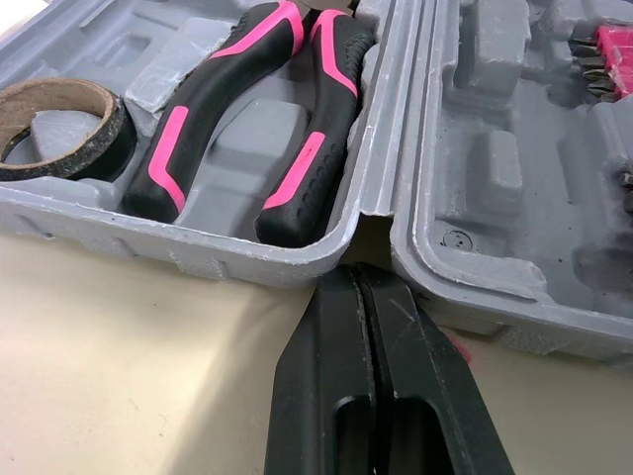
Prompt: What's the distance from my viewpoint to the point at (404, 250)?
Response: Approximately 7.6 cm.

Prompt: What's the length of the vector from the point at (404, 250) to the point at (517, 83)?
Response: Around 10.0 cm.

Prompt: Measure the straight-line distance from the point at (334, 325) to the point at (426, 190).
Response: Best guess: 3.7 cm.

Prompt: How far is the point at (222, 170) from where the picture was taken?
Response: Roughly 11.0 cm.

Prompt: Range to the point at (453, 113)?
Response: Depth: 12.7 cm.

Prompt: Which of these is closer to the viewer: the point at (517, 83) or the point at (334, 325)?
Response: The point at (334, 325) is nearer the lens.

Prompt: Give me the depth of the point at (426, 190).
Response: The depth is 8.3 cm.

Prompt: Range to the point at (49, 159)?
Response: The depth is 9.4 cm.

